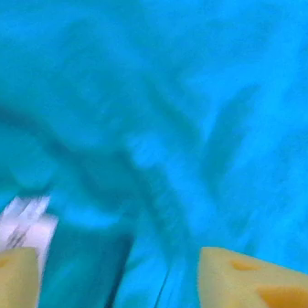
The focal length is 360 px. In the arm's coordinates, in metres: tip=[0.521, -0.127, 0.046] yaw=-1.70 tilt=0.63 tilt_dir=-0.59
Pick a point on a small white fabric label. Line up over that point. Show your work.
Small white fabric label: pixel (24, 224)
Spot straight below the gripper: (101, 254)
Error right in the image ~ -0.023 m
Error up in the image ~ 0.009 m
Image right, in the arm's axes = (cos(yaw), sin(yaw)) = (cos(-1.70), sin(-1.70)) = (-0.129, -0.992)
Image up, in the arm's axes = (-sin(yaw), cos(yaw)) = (0.992, -0.129)
Move = error right * image right + error up * image up = -0.023 * (-0.129, -0.992) + 0.009 * (0.992, -0.129) = (0.012, 0.022) m
Target = tip + move = (0.521, -0.127) + (0.012, 0.022) = (0.533, -0.105) m
Distance to move = sqrt(0.012**2 + 0.022**2) = 0.025 m
Already lined up (within 0.02 m)? 0.025 >= 0.02, so no
